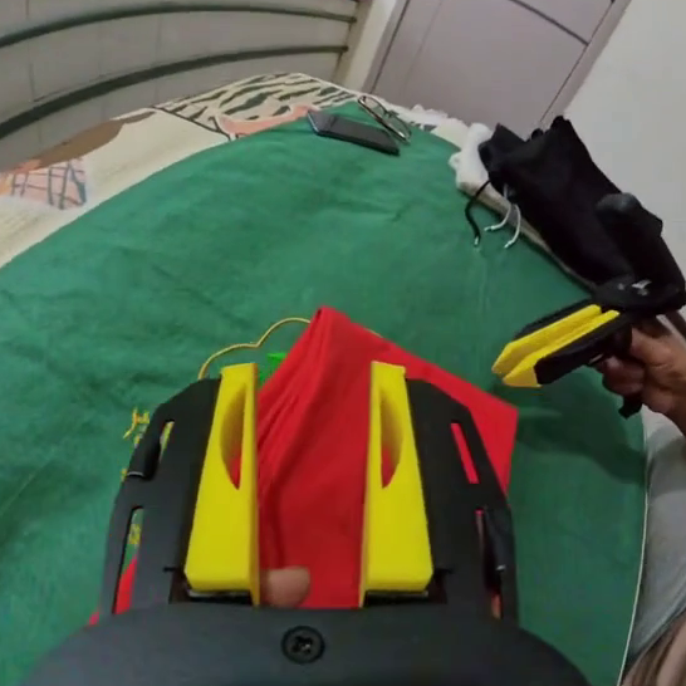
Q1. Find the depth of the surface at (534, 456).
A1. 29.8cm from the camera.

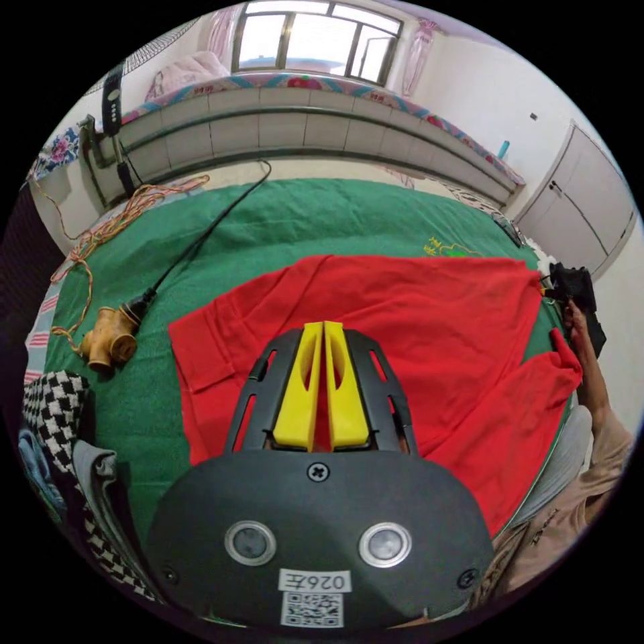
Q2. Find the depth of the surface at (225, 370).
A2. 14.3cm from the camera.

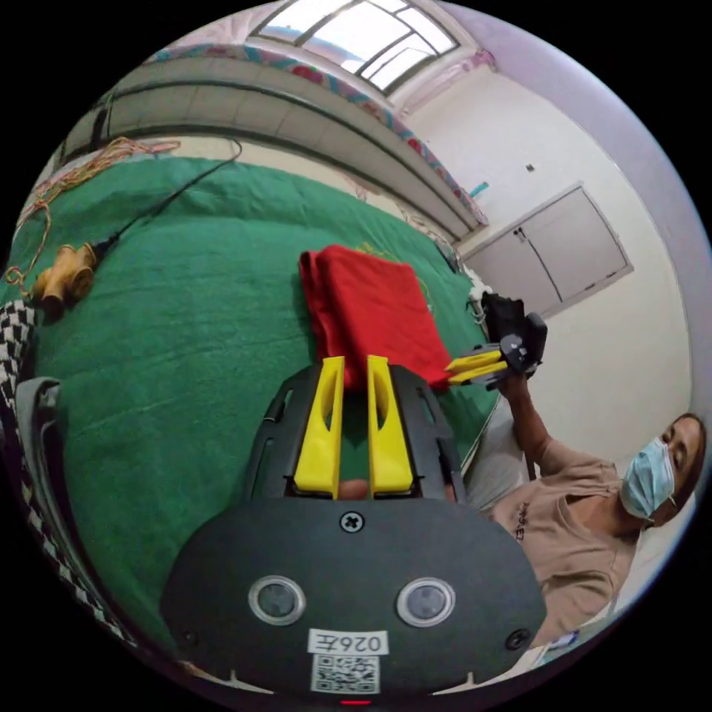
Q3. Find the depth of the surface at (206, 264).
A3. 19.0cm from the camera.

